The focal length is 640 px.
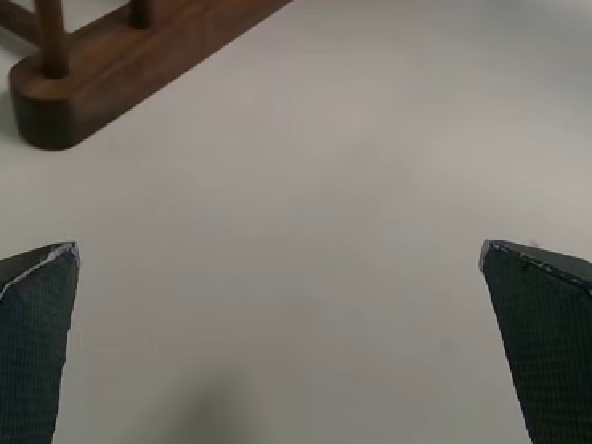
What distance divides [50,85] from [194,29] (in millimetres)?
60

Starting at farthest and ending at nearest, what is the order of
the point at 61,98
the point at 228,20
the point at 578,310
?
the point at 228,20
the point at 61,98
the point at 578,310

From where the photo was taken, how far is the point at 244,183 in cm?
19.2

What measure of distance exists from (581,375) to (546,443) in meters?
0.014

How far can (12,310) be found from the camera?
0.073m

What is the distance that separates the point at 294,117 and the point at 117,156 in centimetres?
6.2

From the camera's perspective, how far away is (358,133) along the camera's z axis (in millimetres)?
216

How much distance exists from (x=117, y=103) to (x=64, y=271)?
0.113 metres

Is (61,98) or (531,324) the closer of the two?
(531,324)

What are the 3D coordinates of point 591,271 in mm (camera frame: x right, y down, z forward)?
(38, 6, 87)

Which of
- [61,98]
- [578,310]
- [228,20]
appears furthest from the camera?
[228,20]

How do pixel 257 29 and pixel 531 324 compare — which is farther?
pixel 257 29

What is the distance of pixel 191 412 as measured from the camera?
136mm

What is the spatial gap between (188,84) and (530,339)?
15.9cm

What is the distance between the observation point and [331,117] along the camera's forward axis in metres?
0.220

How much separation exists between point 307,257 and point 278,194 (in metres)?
0.025

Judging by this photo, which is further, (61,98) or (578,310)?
(61,98)

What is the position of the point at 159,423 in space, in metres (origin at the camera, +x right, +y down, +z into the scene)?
(-0.029, 0.043, 0.132)

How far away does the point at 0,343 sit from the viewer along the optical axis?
0.069 metres

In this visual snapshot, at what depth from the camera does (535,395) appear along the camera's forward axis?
92 mm

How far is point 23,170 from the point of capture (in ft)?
0.588

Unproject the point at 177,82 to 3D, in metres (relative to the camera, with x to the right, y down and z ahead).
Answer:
(-0.042, -0.049, 0.219)

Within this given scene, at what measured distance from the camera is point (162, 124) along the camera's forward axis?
0.204 meters
